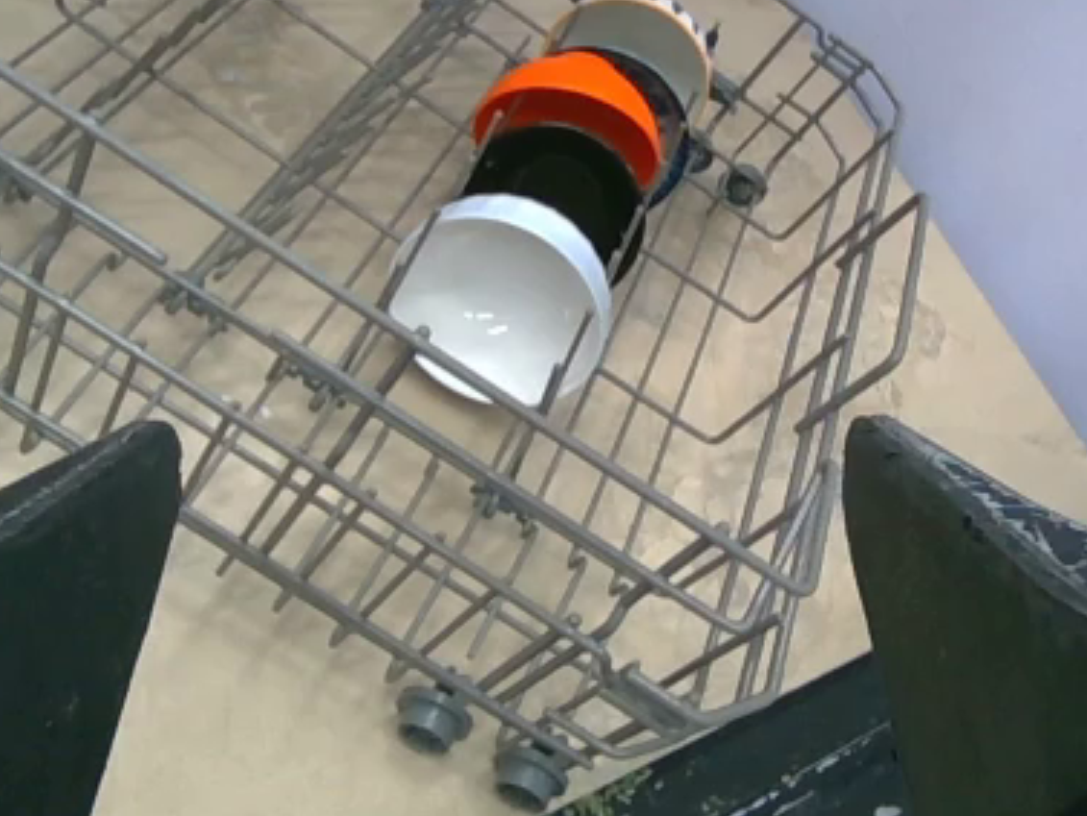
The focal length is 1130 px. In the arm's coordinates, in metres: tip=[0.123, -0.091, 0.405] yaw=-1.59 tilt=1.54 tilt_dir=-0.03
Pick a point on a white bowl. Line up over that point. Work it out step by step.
White bowl: at (503, 286)
Spot straight below the gripper: below the image
Gap right in the image ≈ 0.121 m
Gap up in the image ≈ 0.288 m
Image right, in the arm's axes = (cos(yaw), sin(yaw)) = (cos(-1.59), sin(-1.59)) = (-0.019, -1.000)
Image up, in the arm's axes = (-sin(yaw), cos(yaw)) = (1.000, -0.019)
Move = gap right * image right + gap up * image up = 0.121 * (-0.019, -1.000) + 0.288 * (1.000, -0.019) = (0.286, -0.126) m
Target = tip + move = (0.123, -0.091) + (0.286, -0.126) = (0.409, -0.217) m
Distance to move = sqrt(0.286^2 + (-0.126)^2) = 0.313 m
Lined up before the move (within 0.02 m)? 0.313 >= 0.02, so no
